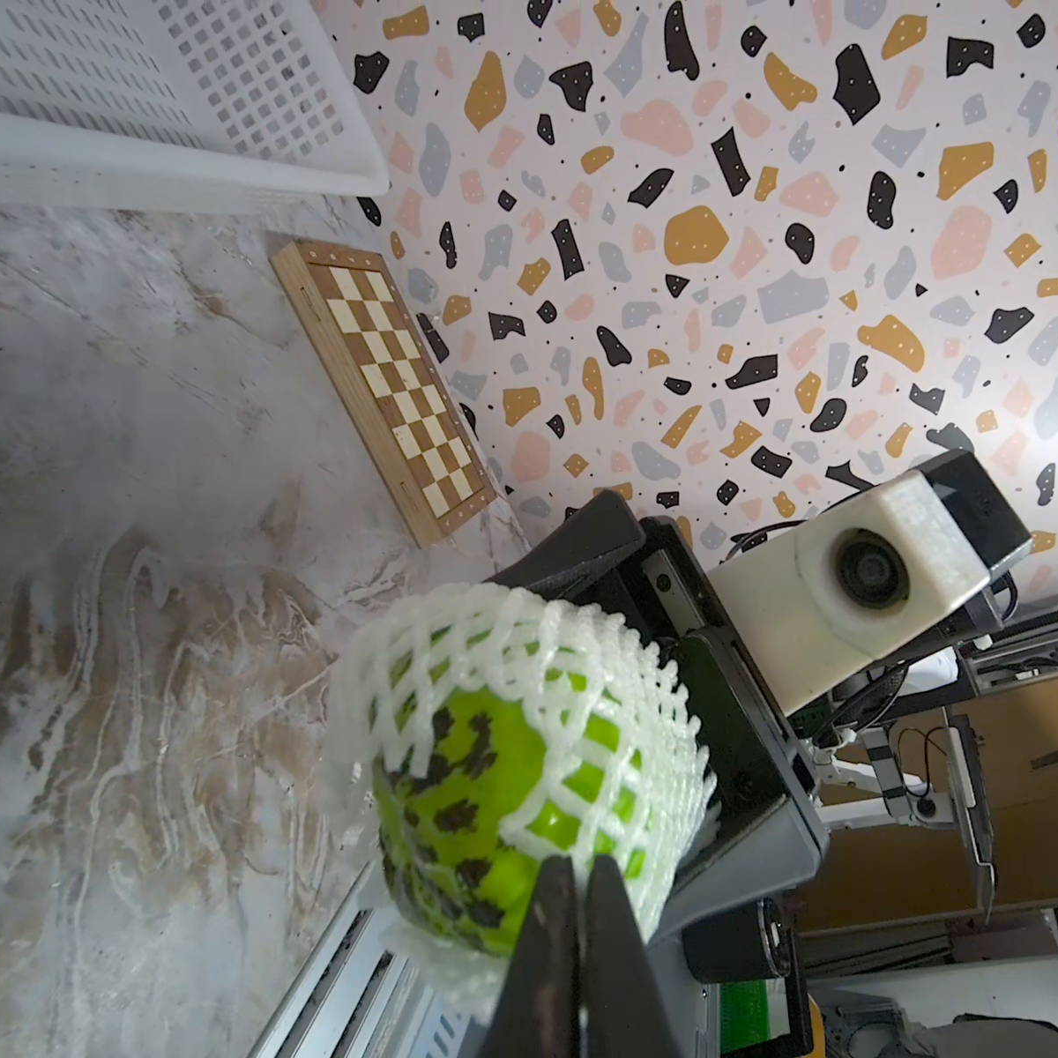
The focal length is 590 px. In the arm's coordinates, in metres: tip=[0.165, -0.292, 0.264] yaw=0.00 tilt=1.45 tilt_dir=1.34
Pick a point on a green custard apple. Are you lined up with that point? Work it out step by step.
Green custard apple: at (475, 816)
Spot straight below the gripper: (471, 914)
Error right in the image ≈ -0.009 m
Error up in the image ≈ 0.011 m
Image right, in the arm's axes = (cos(yaw), sin(yaw)) = (cos(0.00), sin(0.00)) = (1.000, 0.000)
Image up, in the arm's axes = (-sin(yaw), cos(yaw)) = (0.000, 1.000)
Move = error right × image right + error up × image up = -0.009 × (1.000, 0.000) + 0.011 × (0.000, 1.000) = (-0.009, 0.011) m
Goal = tip + move = (0.165, -0.292) + (-0.009, 0.011) = (0.156, -0.281) m
Length of the move = √((-0.009)² + 0.011²) = 0.014 m
Lined up (within 0.02 m)? 0.014 < 0.02, so yes
